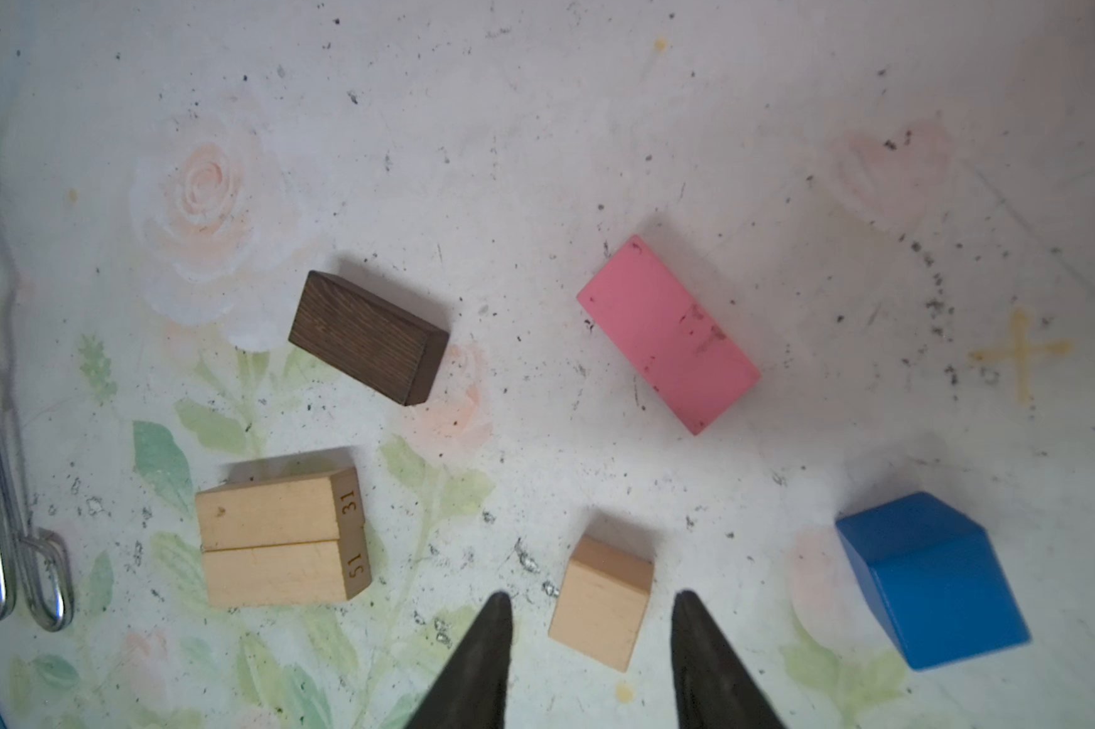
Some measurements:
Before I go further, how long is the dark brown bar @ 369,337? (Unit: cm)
Around 6.2 cm.
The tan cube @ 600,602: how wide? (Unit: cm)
Around 3.0 cm.
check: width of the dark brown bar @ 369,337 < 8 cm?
Yes.
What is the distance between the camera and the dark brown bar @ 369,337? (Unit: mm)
Around 164 mm.
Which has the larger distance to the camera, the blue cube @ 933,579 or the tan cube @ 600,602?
The tan cube.
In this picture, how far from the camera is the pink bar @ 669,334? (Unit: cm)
Around 13.8 cm.
